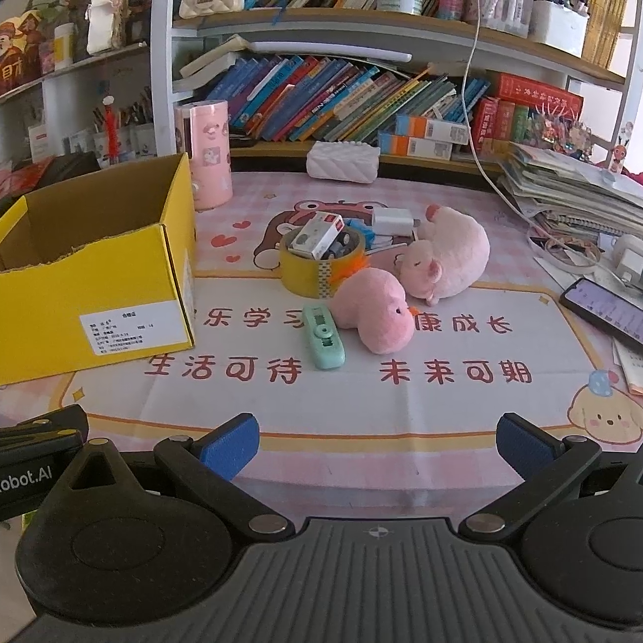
which one is more distant the yellow tape roll or the box at <407, 126>
Answer in a sentence. -> Of the yellow tape roll and the box at <407, 126>, the more distant from the viewpoint is the box.
Across, is the pink plush pig at <448, 257> bigger than 1 inch? Write 1 for yes and 0 for no. -> 1
